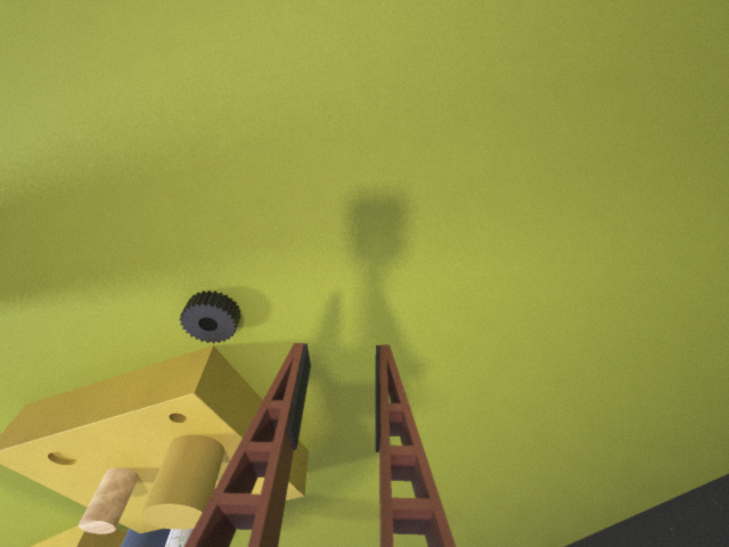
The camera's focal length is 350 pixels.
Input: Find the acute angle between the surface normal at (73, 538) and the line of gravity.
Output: 89°
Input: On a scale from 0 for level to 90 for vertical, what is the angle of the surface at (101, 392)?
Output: 90°
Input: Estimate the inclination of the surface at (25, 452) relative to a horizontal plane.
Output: 0°
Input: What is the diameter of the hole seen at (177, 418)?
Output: 0.5 inches
